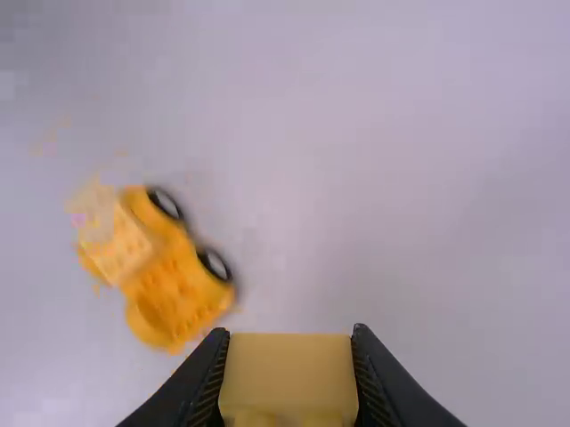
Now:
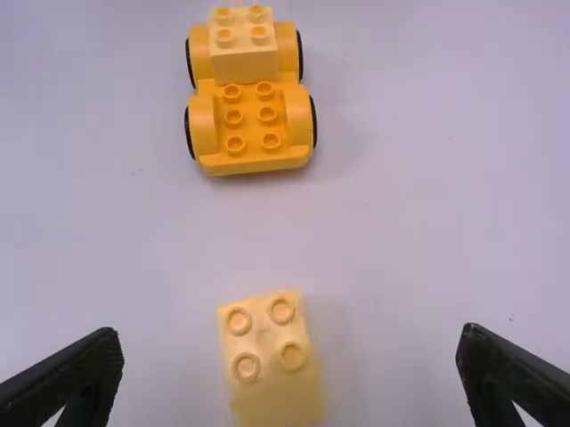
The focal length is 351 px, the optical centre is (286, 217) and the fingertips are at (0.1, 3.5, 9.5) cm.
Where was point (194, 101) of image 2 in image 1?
[129, 320]
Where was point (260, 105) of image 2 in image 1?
[173, 280]
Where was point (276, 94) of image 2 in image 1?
[176, 266]
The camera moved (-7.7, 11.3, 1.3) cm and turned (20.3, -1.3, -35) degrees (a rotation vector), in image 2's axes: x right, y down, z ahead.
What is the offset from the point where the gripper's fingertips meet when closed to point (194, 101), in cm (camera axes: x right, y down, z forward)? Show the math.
In image 1: (129, 320)
Lens distortion: small
Without the rotation = (129, 320) rotated by (-20.3, 1.3, 35) degrees = (46, 336)
Disparity in y = 336 - 101 = 235 px
Pixels from centre = 336 - 217 = 119 px
Depth = (focal length · move down - pixels from centre · move ahead) / disparity = (351 · 11.3 - 119 · 1.3) / 235 = (3966.3 - 154.7) / 235 = 3811.6 / 235 = 16.2 cm
Right of the camera = (x - centre x) · depth / focal length = (194 - 286) · 16.2 / 351 = -4.2 cm
Down from the camera = (y - centre y) · depth / focal length = (101 - 217) · 16.2 / 351 = -5.4 cm
From the fingertips = (right, down, depth) - fingertips = (-4.2, -5.4, 16.2) - (0.1, 3.5, 9.5) = (-4.3, -8.9, 6.7) cm
Is that point where the fingertips would close? no
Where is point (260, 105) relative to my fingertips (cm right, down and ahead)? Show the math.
In image 1: (173, 280)
Lens distortion: small
Without the rotation = (173, 280) rotated by (-20.3, 1.3, 35) degrees = (115, 327)
Disparity in y = 327 - 105 = 222 px
Pixels from centre = 327 - 217 = 110 px
Depth = (focal length · move down - pixels from centre · move ahead) / disparity = (351 · 11.3 - 110 · 1.3) / 222 = (3966.3 - 143) / 222 = 3823.3 / 222 = 17.2 cm
Right of the camera = (x - centre x) · depth / focal length = (260 - 286) · 17.2 / 351 = -1.3 cm
Down from the camera = (y - centre y) · depth / focal length = (105 - 217) · 17.2 / 351 = -5.5 cm
From the fingertips = (right, down, depth) - fingertips = (-1.3, -5.5, 17.2) - (0.1, 3.5, 9.5) = (-1.4, -9.0, 7.7) cm
Is that point where the fingertips would close? no
